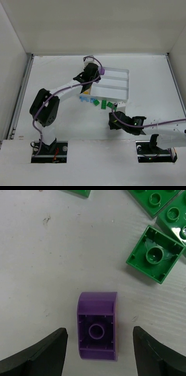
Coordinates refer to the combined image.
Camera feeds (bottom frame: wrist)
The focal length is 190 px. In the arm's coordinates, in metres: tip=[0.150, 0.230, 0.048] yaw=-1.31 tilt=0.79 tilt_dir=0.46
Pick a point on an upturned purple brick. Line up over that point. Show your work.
Upturned purple brick: at (97, 325)
Spot straight below the gripper: (101, 329)
Error right in the picture ≈ -0.005 m
Error up in the picture ≈ 0.001 m
Picture right, in the arm's axes = (cos(yaw), sin(yaw)) = (cos(-1.31), sin(-1.31)) = (0.258, -0.966)
Picture up, in the arm's axes = (-sin(yaw), cos(yaw)) = (0.966, 0.258)
Move = error right × picture right + error up × picture up = -0.005 × (0.258, -0.966) + 0.001 × (0.966, 0.258) = (0.000, 0.005) m
Goal = tip + move = (0.150, 0.230) + (0.000, 0.005) = (0.150, 0.235) m
Distance to move = √(0.000² + 0.005²) = 0.005 m
Lined up before moving (within 0.02 m)? 0.005 < 0.02, so yes
